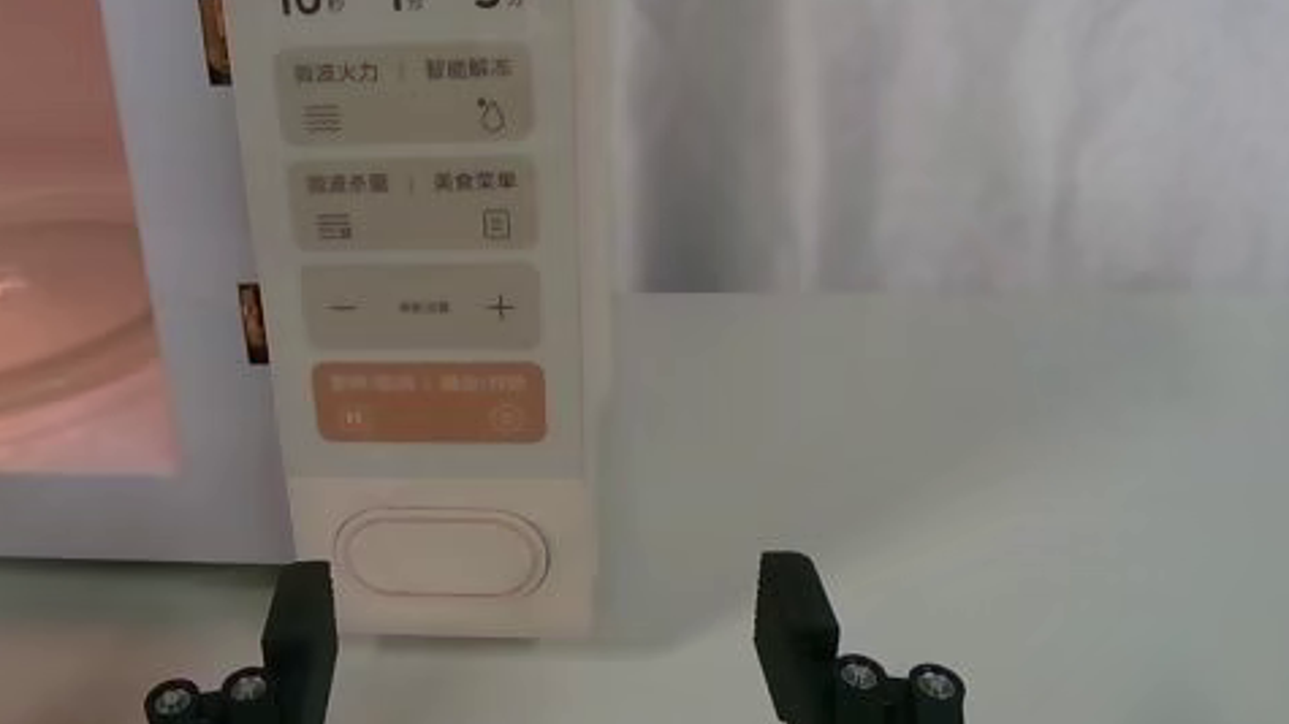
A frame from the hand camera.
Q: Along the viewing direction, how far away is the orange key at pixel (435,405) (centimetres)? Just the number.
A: 27.0
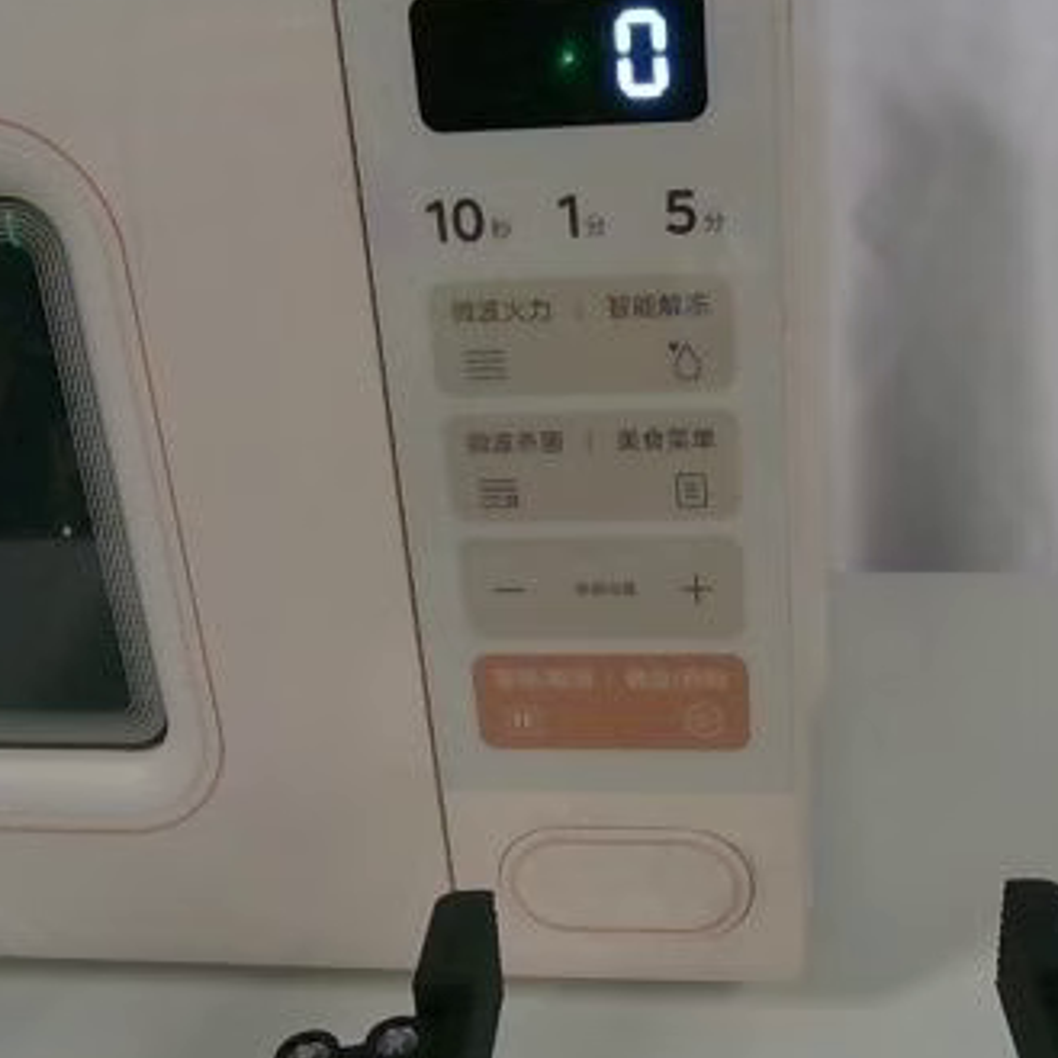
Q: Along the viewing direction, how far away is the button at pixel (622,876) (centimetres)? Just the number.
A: 28.7
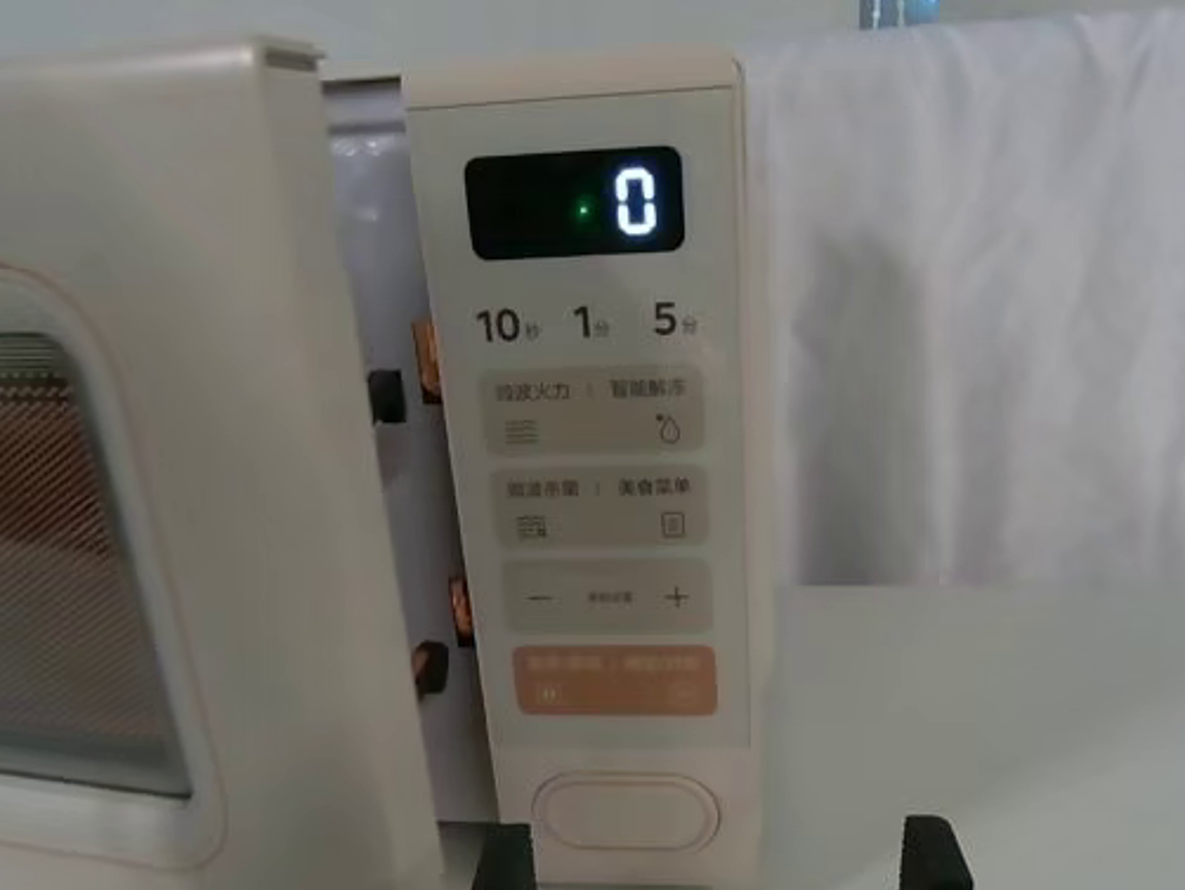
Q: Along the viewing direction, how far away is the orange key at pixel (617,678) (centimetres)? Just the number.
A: 26.9
